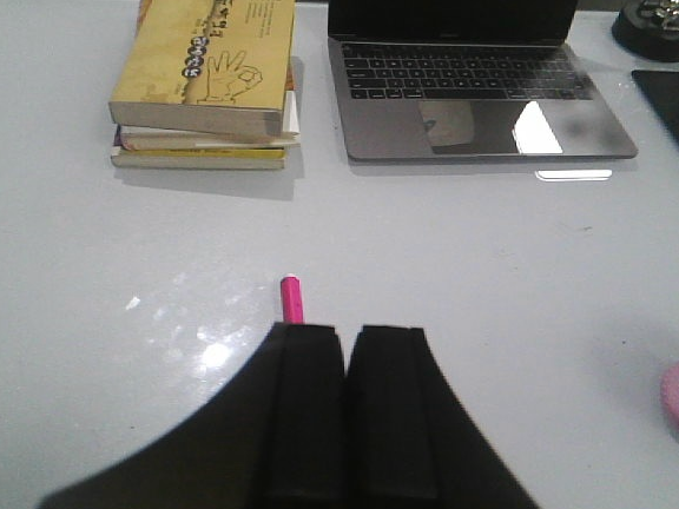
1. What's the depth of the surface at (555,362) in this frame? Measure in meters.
0.439 m
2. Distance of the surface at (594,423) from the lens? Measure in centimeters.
41.1 cm
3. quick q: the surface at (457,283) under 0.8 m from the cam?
Yes
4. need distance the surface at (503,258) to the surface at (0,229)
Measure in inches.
16.4 in
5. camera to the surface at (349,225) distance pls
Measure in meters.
0.508 m
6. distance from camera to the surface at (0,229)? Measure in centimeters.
47.3 cm
